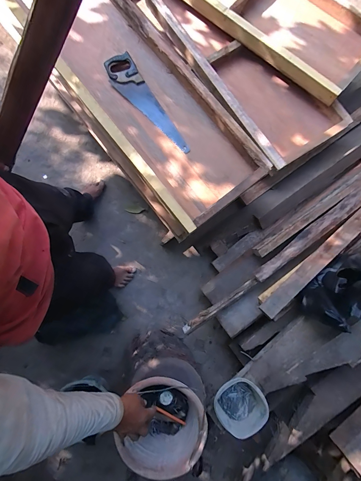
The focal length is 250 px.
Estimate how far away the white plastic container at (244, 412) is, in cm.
91.2
